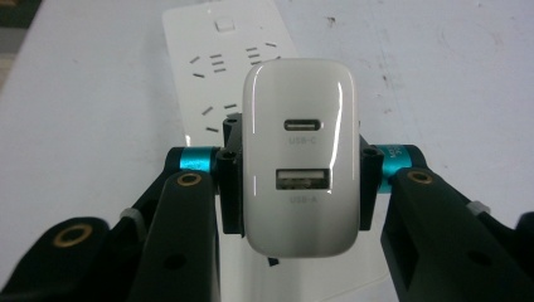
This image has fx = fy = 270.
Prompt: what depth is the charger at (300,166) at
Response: 7.7 centimetres

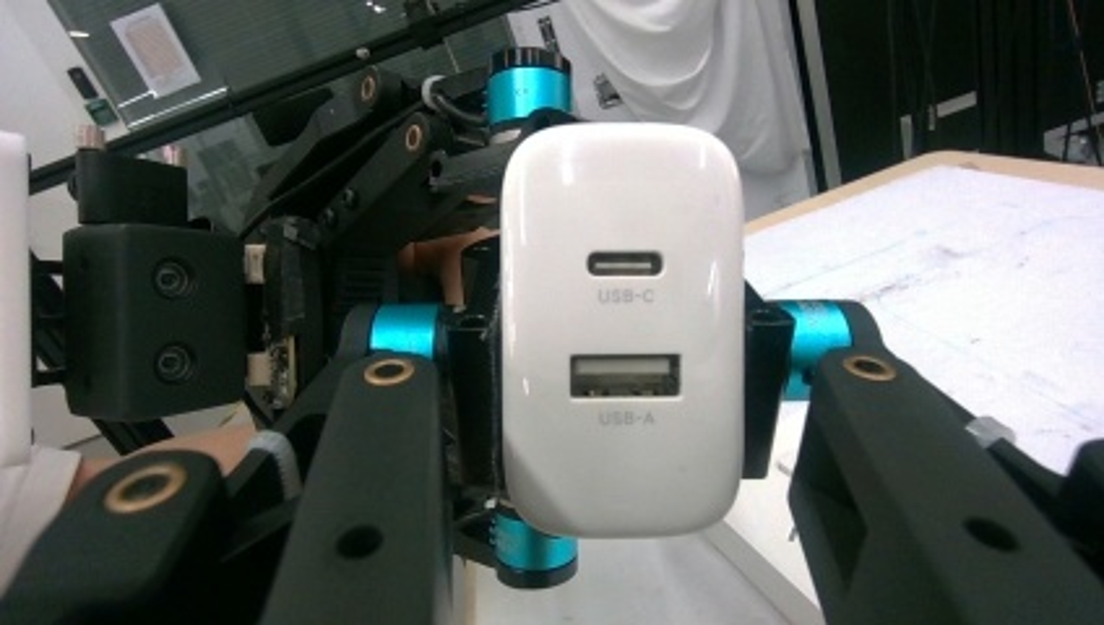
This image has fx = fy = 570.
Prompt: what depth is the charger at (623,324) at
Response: 8.0 centimetres

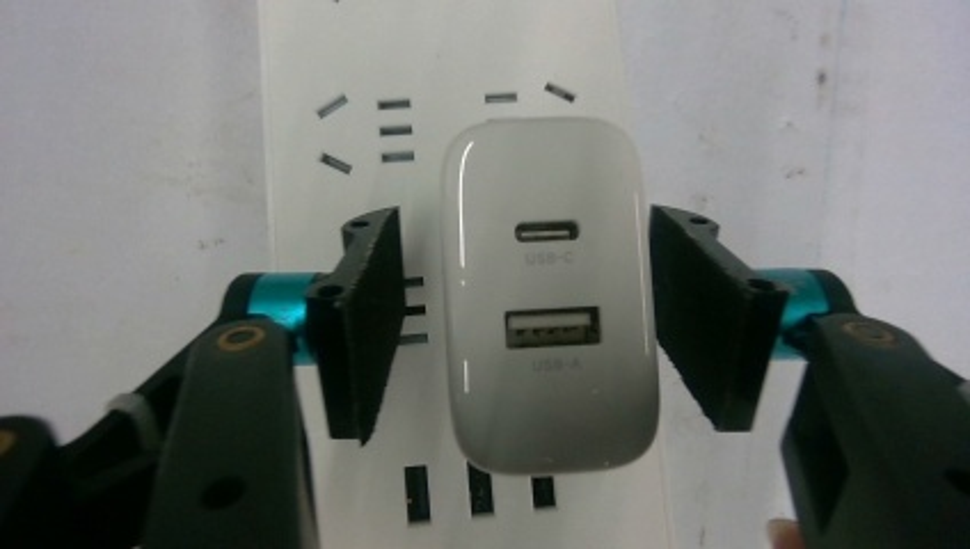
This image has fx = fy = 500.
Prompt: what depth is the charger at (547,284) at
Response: 7.6 centimetres

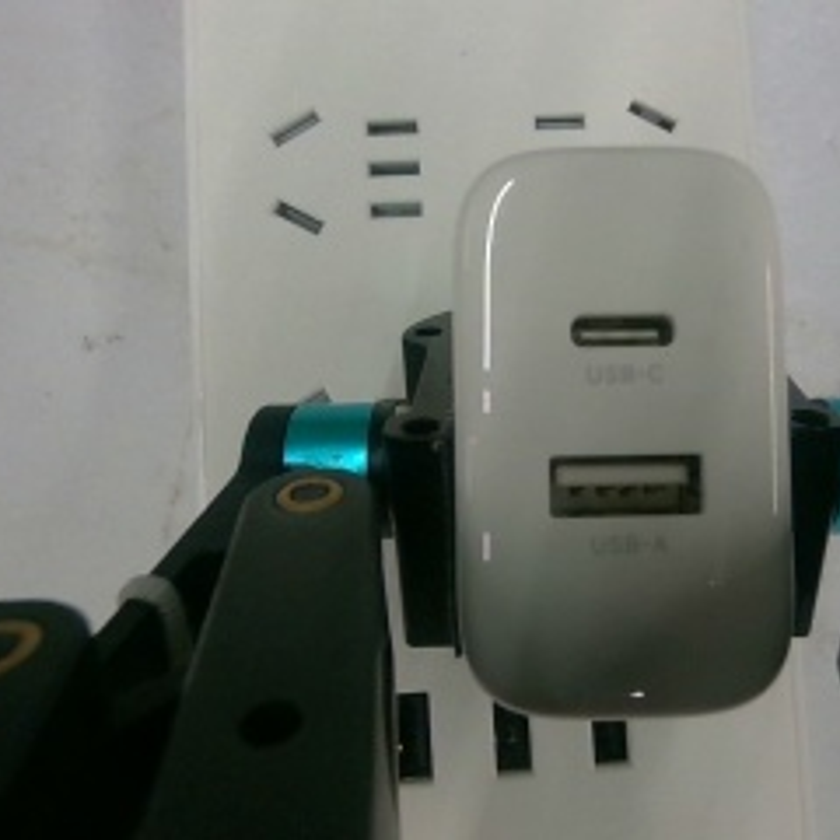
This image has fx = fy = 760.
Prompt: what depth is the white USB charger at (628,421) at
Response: 7.6 centimetres

